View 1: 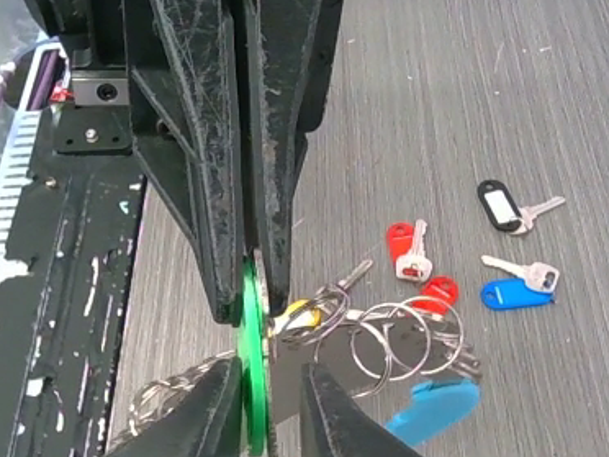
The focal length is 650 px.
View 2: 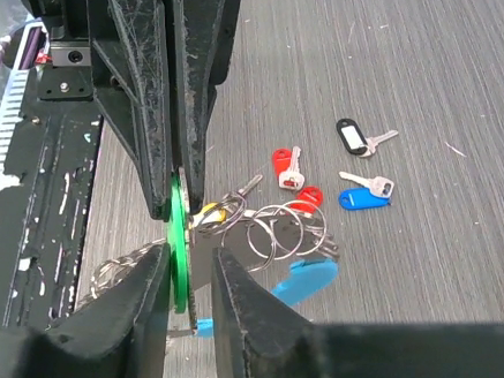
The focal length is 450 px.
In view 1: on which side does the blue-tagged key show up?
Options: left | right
right
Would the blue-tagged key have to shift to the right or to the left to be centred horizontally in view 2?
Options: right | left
left
